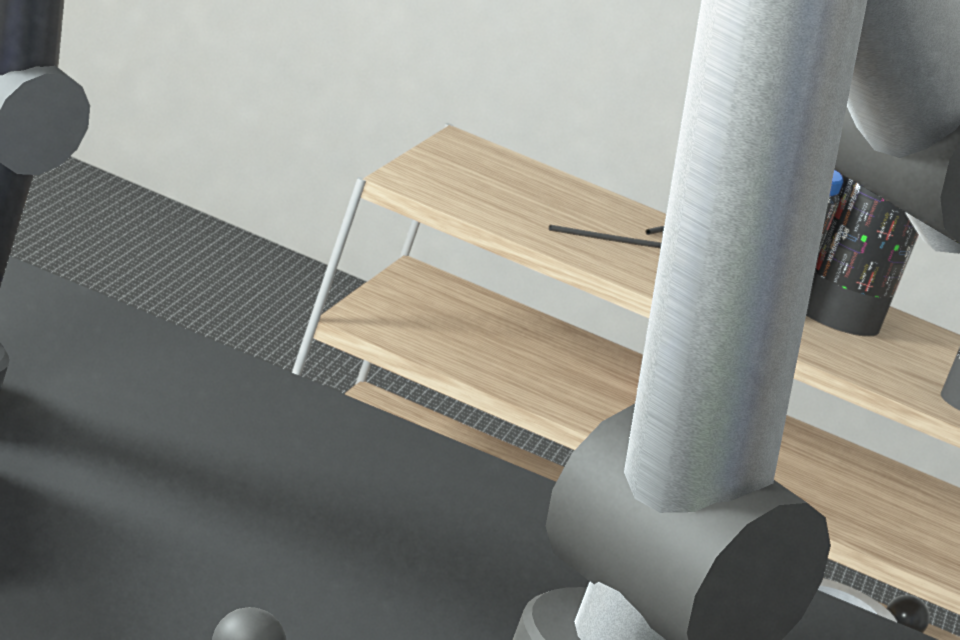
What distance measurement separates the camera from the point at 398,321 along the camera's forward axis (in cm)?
284.3

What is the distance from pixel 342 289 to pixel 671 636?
303.7 cm

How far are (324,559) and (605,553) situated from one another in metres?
0.191

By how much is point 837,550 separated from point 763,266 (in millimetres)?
1151

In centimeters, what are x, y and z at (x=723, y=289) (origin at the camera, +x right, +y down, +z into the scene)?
(12.6, -1.6, 158.1)

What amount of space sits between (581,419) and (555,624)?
3.439 ft

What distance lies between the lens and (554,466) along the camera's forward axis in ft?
9.948

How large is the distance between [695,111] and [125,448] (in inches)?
18.40

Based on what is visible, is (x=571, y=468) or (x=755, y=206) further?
(x=571, y=468)

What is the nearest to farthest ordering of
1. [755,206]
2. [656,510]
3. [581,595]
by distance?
[755,206] < [656,510] < [581,595]

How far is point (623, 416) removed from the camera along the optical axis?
5.603 feet

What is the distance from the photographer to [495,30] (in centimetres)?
459.5

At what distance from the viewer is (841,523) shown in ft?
8.973

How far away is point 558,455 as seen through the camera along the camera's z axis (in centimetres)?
432.6

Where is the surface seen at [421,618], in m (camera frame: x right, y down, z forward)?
(-0.034, 0.172, 1.752)

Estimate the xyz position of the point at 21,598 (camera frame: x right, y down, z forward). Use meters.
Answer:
(-0.243, 0.147, 1.611)

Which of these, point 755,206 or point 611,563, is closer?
point 755,206

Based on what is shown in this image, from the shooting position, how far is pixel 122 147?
4.808 m

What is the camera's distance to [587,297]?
4.655 metres

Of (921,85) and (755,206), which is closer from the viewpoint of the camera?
(755,206)

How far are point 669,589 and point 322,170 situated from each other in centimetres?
312.2

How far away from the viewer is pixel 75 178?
4.743 metres

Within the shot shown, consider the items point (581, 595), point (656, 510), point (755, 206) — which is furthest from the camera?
point (581, 595)
